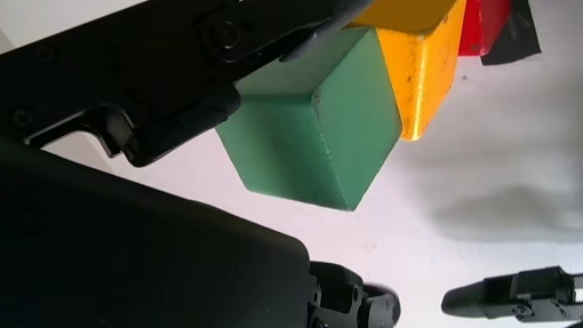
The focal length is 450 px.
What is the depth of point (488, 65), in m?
0.244
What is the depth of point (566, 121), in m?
0.239
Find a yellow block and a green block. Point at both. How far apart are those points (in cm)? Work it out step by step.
Yellow block: pixel (417, 14), depth ≈ 16.1 cm
Green block: pixel (313, 132), depth ≈ 13.5 cm
Difference across the image ≈ 5.8 cm
Depth difference = 16.1 − 13.5 = 2.6 cm
Distance = √(difference across the image² + depth difference²) = √(5.8² + 2.6²) = 6.4 cm
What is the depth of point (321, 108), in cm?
13.3
